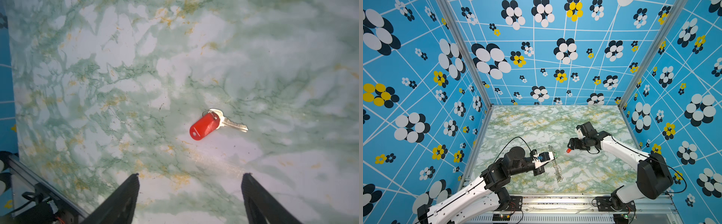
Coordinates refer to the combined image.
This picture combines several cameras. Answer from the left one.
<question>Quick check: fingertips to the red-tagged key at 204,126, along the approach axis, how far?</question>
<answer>It's 0.08 meters.</answer>
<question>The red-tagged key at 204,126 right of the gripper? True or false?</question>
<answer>true</answer>
